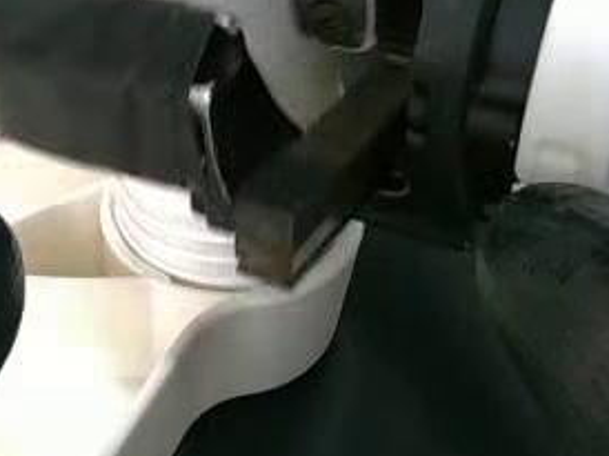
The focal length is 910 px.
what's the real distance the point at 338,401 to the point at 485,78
163 mm
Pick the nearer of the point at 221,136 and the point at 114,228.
The point at 221,136
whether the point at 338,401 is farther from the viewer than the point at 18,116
Yes
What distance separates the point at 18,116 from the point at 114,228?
87 mm
